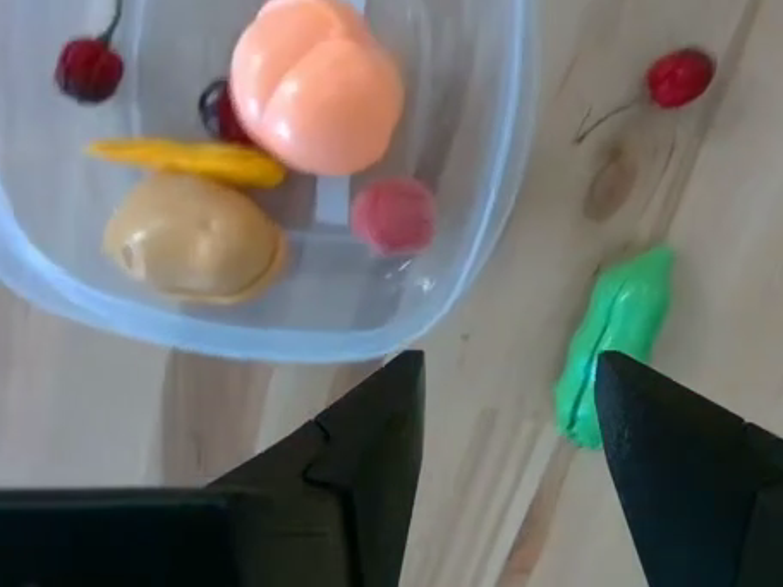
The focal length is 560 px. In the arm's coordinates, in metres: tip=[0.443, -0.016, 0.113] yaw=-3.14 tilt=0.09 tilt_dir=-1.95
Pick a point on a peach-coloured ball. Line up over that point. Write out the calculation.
Peach-coloured ball: at (318, 83)
Spot straight below the gripper: (488, 254)
Error right in the picture ~ -0.051 m
Error up in the picture ~ 0.061 m
Picture right, in the arm's axes = (cos(yaw), sin(yaw)) = (cos(-3.14), sin(-3.14)) = (-1.000, -0.002)
Picture up, in the arm's axes = (-sin(yaw), cos(yaw)) = (0.002, -1.000)
Move = error right * picture right + error up * picture up = -0.051 * (-1.000, -0.002) + 0.061 * (0.002, -1.000) = (0.051, -0.061) m
New position = tip + move = (0.443, -0.016) + (0.051, -0.061) = (0.494, -0.077) m
Length of the move = sqrt(0.051**2 + (-0.061)**2) = 0.080 m
Already lined up (within 0.02 m)? 0.080 >= 0.02, so no
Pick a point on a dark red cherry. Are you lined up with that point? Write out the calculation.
Dark red cherry: at (86, 69)
Spot straight below the gripper: (488, 254)
Error right in the picture ~ -0.136 m
Error up in the picture ~ 0.069 m
Picture right, in the arm's axes = (cos(yaw), sin(yaw)) = (cos(-3.14), sin(-3.14)) = (-1.000, -0.002)
Picture up, in the arm's axes = (-sin(yaw), cos(yaw)) = (0.002, -1.000)
Move = error right * picture right + error up * picture up = -0.136 * (-1.000, -0.002) + 0.069 * (0.002, -1.000) = (0.136, -0.069) m
New position = tip + move = (0.443, -0.016) + (0.136, -0.069) = (0.579, -0.085) m
Length of the move = sqrt(0.136**2 + (-0.069)**2) = 0.153 m
Lined up (within 0.02 m)? 0.153 >= 0.02, so no
